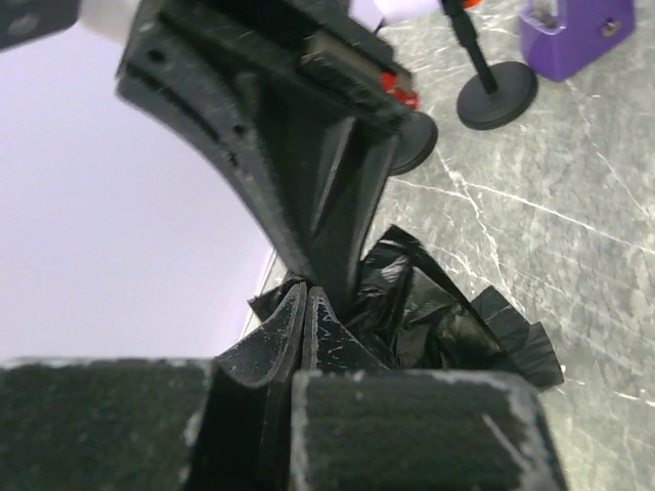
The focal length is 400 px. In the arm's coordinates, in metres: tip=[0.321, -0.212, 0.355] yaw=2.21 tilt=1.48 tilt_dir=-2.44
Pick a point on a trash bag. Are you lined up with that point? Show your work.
Trash bag: pixel (415, 321)
Where the gripper would land if it went straight down: (355, 321)
Gap right in the picture: about 0.018 m
Gap up in the picture: about 0.001 m
Picture right, in the arm's axes = (cos(yaw), sin(yaw)) = (cos(2.21), sin(2.21)) = (-0.597, 0.803)
Picture up, in the arm's axes = (-sin(yaw), cos(yaw)) = (-0.803, -0.597)
Move = gap right * picture right + gap up * picture up = 0.018 * (-0.597, 0.803) + 0.001 * (-0.803, -0.597) = (-0.012, 0.014) m
New position = tip + move = (0.321, -0.212) + (-0.012, 0.014) = (0.309, -0.198) m
Length of the move = sqrt((-0.012)^2 + 0.014^2) = 0.018 m
Lined up (within 0.02 m)? 0.018 < 0.02, so yes
